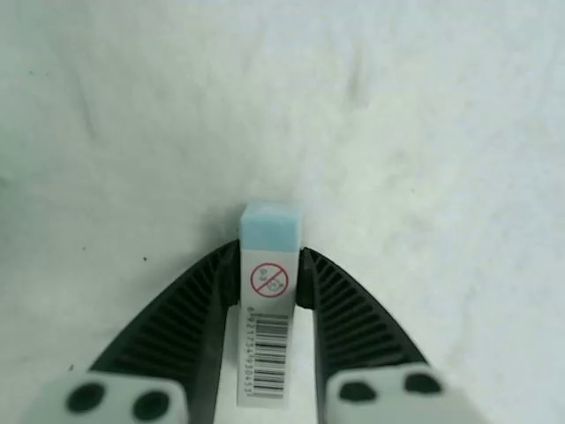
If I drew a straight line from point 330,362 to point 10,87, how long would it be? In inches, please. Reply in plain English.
They're about 4.9 inches apart.
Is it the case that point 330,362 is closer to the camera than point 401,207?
Yes.
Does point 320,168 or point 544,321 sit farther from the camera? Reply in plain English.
I think point 544,321.
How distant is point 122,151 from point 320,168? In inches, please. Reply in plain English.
Close to 2.6 inches.
